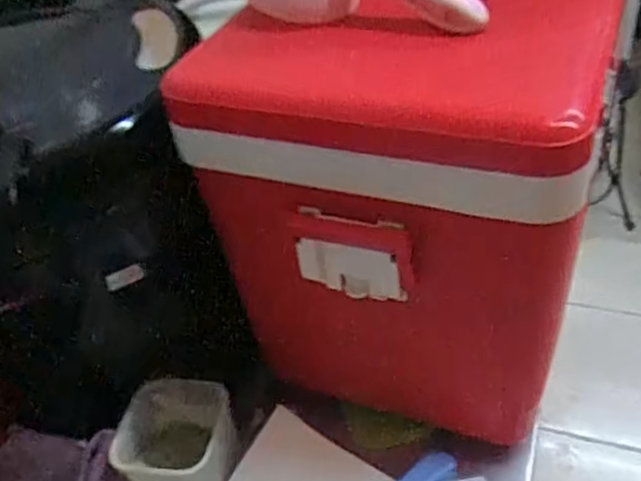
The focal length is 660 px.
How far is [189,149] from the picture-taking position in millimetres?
502

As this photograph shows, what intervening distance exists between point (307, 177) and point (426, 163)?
0.306ft

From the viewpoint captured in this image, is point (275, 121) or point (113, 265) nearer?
point (275, 121)

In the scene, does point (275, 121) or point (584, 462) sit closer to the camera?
point (275, 121)

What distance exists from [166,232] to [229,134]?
135 mm

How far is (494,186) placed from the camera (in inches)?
16.02

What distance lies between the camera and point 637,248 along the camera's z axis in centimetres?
184.6

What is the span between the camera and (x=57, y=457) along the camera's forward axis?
63.6 centimetres

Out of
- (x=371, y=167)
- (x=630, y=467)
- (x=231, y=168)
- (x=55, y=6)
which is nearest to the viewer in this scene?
(x=371, y=167)

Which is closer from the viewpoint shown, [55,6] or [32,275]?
[32,275]

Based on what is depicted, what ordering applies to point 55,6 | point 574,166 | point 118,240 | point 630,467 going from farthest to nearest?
point 630,467 → point 55,6 → point 118,240 → point 574,166

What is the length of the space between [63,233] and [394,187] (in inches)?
12.02

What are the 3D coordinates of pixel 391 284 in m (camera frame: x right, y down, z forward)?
(0.054, 0.033, 0.496)

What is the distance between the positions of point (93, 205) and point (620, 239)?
165.0cm

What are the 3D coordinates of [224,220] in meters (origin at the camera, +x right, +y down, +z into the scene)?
(-0.078, -0.017, 0.542)

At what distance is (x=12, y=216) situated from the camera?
22.27 inches

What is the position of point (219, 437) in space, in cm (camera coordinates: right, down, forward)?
(-9.4, 18.2, 61.8)

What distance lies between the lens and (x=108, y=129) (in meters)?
0.524

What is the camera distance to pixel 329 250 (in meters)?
0.494

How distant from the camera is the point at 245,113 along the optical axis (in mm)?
449

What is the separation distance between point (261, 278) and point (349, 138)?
0.630 feet

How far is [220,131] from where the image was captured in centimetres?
47.4

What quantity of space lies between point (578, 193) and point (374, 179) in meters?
0.132
